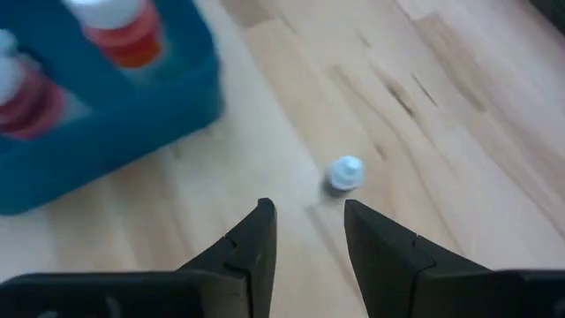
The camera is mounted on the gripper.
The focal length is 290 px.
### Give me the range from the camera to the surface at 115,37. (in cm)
approximately 13.2 cm

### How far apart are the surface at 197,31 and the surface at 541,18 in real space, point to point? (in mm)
approximately 270 mm

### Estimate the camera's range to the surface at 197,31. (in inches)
approximately 6.3 in

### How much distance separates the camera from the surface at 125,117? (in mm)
approximately 144 mm

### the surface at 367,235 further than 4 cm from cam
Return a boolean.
true

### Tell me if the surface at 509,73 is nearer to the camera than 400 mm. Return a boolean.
true

